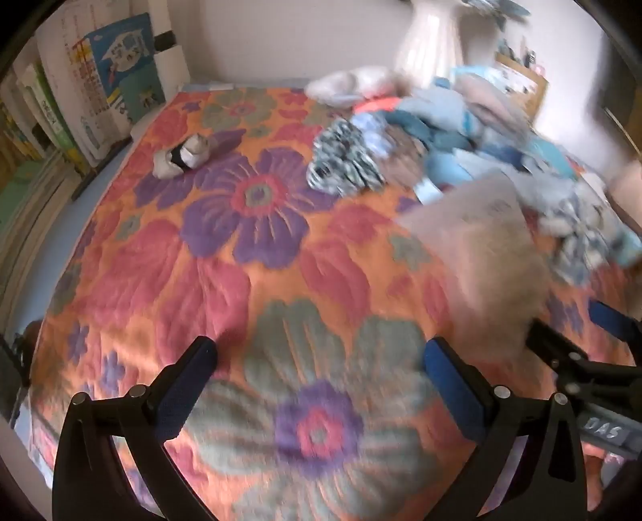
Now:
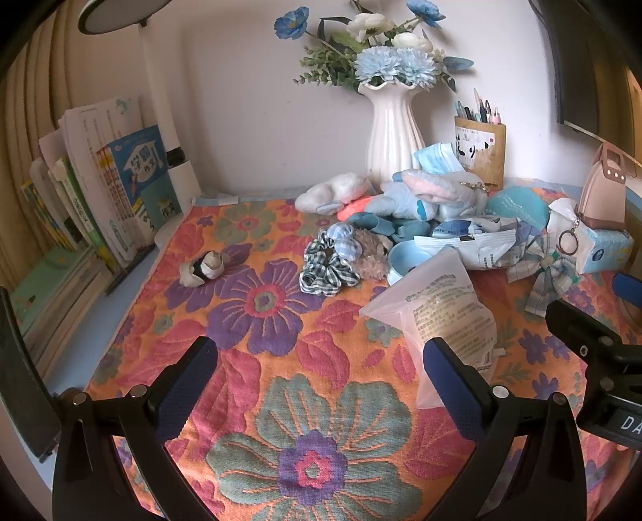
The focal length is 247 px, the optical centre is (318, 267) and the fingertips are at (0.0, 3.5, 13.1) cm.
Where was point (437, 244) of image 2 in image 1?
[482, 166]
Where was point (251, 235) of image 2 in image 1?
[246, 120]
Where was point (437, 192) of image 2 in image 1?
[497, 109]
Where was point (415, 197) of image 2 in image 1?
[463, 106]
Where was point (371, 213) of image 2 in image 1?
[404, 111]
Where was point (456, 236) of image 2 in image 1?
[507, 163]
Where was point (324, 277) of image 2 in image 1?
[343, 172]
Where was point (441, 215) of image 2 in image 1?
[484, 137]
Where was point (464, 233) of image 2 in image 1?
[516, 162]
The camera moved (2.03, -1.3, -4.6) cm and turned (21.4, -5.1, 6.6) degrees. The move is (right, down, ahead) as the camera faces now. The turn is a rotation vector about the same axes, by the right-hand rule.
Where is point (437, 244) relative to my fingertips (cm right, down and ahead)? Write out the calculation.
Same point in image 1: (482, 166)
Lens distortion: too large to triangulate
Depth ≈ 18.2 cm
Right of the camera ≈ 9.6 cm
Down from the camera ≈ -1.9 cm
Offset = (right, down, depth) - fingertips = (9.6, -1.9, 18.2) - (0.0, 3.5, 13.1) = (9.6, -5.4, 5.1) cm
Between the fingers? no
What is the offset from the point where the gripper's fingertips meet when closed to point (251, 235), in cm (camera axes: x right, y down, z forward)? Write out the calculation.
Same point in image 1: (246, 120)
Lens distortion: too large to triangulate
Depth ≈ 31.8 cm
Right of the camera ≈ -8.8 cm
Down from the camera ≈ -4.3 cm
Offset = (right, down, depth) - fingertips = (-8.8, -4.3, 31.8) - (0.0, 3.5, 13.1) = (-8.8, -7.8, 18.7) cm
Between the fingers? no
